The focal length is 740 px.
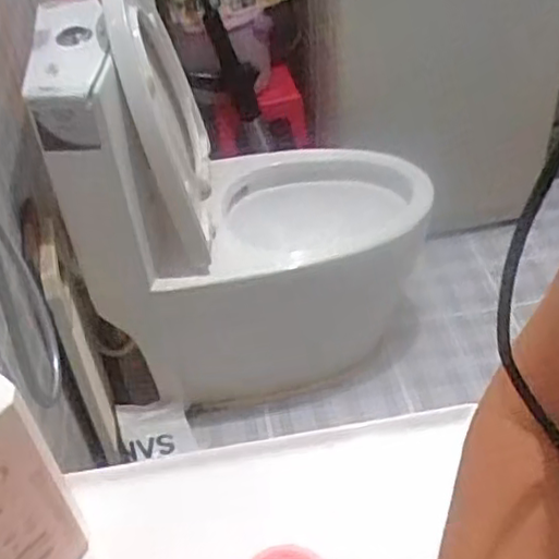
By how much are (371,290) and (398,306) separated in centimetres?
12.7

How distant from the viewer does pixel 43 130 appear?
42.33 inches

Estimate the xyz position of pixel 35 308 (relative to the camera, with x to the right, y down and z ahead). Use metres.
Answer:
(-0.349, 0.042, 1.050)

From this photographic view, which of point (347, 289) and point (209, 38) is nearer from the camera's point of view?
point (347, 289)

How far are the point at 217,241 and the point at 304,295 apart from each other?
7.66 inches

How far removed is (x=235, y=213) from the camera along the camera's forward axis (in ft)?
4.831

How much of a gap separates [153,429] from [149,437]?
18 mm

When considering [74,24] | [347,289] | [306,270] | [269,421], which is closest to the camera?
[74,24]

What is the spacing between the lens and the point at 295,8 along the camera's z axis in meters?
1.649

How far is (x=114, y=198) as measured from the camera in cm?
120.7

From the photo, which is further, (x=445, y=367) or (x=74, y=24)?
(x=445, y=367)

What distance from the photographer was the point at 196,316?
1378 mm

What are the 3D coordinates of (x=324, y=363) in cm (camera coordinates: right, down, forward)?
(9.6, 18.2, 160.8)

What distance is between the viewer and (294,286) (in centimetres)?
135.3

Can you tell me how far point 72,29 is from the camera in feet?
3.740

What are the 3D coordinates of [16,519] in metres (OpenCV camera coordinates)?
(-0.166, 0.152, 0.458)

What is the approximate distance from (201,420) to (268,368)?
0.180 m

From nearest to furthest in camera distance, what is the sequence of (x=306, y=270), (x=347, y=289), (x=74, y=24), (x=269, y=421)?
(x=74, y=24) < (x=306, y=270) < (x=347, y=289) < (x=269, y=421)

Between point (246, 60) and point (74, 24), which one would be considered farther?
point (246, 60)

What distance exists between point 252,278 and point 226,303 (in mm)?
91

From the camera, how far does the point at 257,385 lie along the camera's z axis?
158.1 cm

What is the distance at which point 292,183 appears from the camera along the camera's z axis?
5.044ft

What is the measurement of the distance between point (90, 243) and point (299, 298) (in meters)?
0.404
